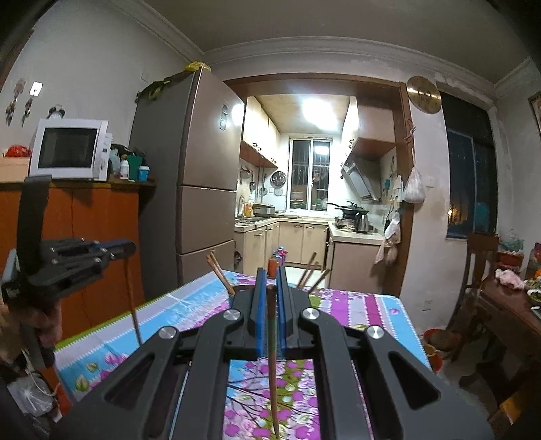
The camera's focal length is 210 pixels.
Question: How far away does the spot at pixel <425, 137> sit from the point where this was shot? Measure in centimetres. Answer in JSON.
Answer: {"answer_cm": 119}

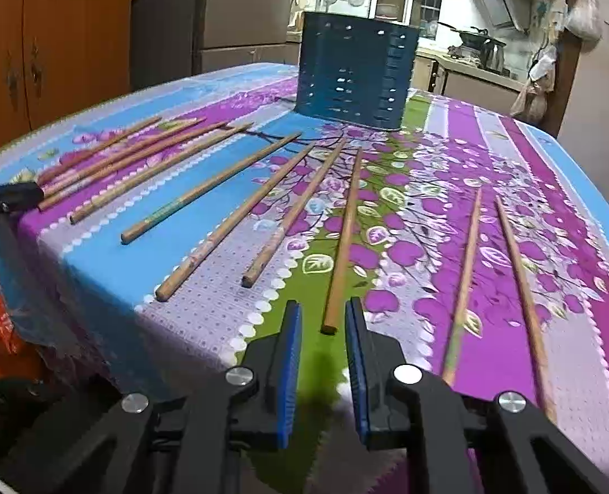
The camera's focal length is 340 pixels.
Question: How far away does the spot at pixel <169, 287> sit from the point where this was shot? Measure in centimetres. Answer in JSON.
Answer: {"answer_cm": 17}

